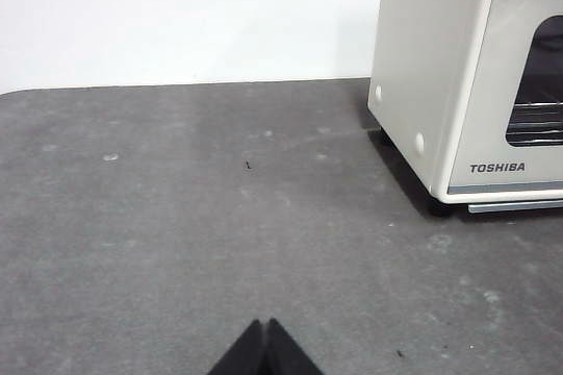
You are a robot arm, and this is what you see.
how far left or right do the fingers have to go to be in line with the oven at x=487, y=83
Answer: right 14.4 cm
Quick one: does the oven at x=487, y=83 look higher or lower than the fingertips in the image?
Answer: higher
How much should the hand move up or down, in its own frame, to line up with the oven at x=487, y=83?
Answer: up 4.5 cm
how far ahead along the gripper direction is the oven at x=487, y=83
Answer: 21.7 cm
